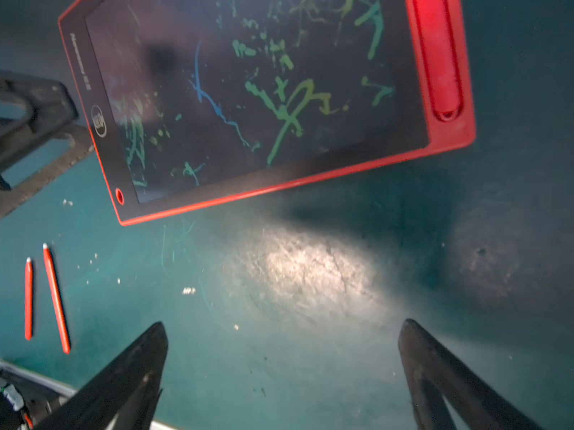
Query: The tablet: how far in front of the fingers, along the direction the hand points? I need it in mm.
Result: approx. 81 mm
Query: In the camera's picture, would you move the gripper up or down to point at the tablet?
Result: up
Query: How far sideways must you move the gripper to be aligned with the tablet? I need it in mm.
Result: 26 mm to the left
Query: Determine the left-right offset of the red stylus located at (46, 251) from the fingertips. I need it in mm.
Result: 238 mm to the left
Query: How far in the gripper's pointing direction does the red stylus located at (46, 251) lie beyond the fingertips? I need it in mm.
Result: approx. 132 mm
